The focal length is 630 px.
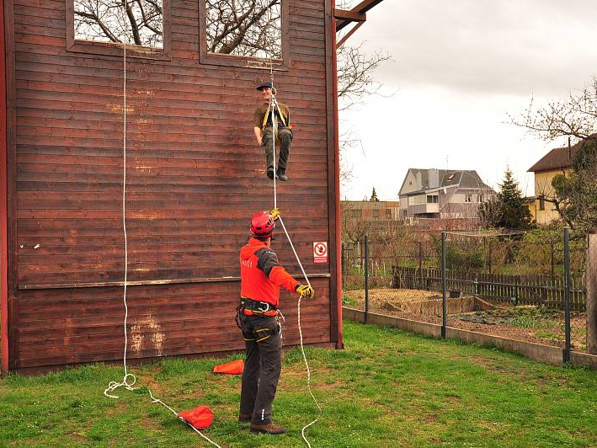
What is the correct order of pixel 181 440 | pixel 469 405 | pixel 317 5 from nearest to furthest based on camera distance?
pixel 181 440 < pixel 469 405 < pixel 317 5

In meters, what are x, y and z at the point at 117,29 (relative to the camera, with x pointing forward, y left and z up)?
(14.59, 4.18, 4.48)

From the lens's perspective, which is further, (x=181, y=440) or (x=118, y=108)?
(x=118, y=108)

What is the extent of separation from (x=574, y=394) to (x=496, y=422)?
1643 mm

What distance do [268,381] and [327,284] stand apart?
15.8ft

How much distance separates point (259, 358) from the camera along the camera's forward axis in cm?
653

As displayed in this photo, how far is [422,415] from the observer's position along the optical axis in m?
7.03

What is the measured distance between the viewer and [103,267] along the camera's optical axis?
962 cm

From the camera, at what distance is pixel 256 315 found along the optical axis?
20.9 ft

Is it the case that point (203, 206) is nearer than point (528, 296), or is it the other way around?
point (203, 206)

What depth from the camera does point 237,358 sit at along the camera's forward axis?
10.1 meters

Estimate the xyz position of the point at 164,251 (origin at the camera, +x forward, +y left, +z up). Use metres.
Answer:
(9.94, 2.11, -0.43)

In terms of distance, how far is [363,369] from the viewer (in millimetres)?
9464

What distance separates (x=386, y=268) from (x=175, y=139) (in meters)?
13.2

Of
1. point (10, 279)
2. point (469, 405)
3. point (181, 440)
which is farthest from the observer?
point (10, 279)

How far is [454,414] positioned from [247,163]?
531cm

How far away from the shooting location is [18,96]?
30.5 feet

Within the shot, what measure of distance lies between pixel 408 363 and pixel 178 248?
4055 millimetres

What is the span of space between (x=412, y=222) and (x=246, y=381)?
3405 centimetres

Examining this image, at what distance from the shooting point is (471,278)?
562 inches

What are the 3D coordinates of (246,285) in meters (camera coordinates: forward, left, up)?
(6.47, 0.54, -0.64)

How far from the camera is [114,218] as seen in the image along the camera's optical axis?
382 inches

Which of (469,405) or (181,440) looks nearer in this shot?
(181,440)
